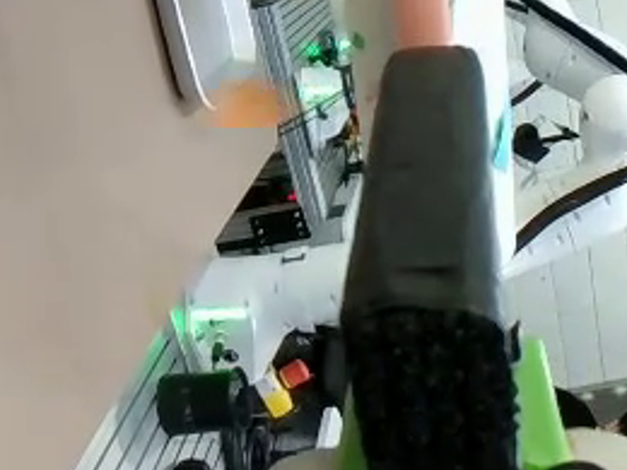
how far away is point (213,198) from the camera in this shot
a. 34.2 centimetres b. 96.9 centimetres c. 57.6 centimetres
b
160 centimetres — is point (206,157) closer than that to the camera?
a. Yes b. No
a
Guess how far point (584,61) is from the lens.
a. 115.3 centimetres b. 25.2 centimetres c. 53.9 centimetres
a
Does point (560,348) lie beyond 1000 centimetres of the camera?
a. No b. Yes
a
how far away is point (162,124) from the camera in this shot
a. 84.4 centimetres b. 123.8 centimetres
a
